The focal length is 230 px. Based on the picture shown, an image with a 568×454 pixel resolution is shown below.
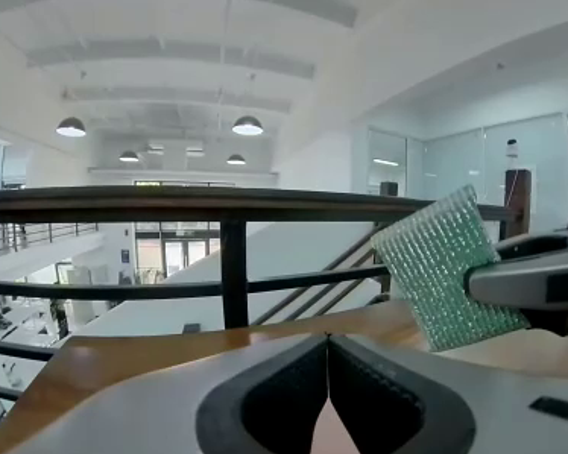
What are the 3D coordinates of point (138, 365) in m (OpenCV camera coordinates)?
(-0.237, 0.215, 0.316)

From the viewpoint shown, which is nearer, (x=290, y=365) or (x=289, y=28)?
(x=290, y=365)

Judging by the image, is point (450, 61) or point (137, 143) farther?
point (137, 143)

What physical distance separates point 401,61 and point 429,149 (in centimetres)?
224.8

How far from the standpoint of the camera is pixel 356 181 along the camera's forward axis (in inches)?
141.57

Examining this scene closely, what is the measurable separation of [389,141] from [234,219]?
13.011 ft

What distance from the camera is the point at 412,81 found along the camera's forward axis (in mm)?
1991

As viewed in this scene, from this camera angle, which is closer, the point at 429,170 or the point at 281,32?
the point at 281,32

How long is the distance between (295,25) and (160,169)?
441.2 centimetres

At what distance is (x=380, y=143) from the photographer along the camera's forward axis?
3.608 meters

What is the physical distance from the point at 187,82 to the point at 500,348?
5.399m

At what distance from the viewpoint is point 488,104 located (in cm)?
239.2

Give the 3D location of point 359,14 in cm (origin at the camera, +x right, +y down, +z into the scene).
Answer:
(90.9, -296.6, 240.4)

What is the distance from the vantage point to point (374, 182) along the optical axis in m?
3.735

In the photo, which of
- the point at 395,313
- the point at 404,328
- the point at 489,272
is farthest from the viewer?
the point at 395,313

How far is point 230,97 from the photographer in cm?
466.1

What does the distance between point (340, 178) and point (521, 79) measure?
3.106 m

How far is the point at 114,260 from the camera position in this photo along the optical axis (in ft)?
14.736

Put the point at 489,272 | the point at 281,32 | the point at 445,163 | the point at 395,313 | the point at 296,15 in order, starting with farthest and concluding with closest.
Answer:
the point at 445,163 > the point at 281,32 > the point at 296,15 > the point at 395,313 > the point at 489,272

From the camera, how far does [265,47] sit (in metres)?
3.281

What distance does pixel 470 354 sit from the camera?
0.293 meters

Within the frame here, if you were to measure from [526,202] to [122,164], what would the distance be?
699.0 centimetres

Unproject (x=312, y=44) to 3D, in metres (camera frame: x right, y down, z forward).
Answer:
(0.349, -2.954, 3.158)
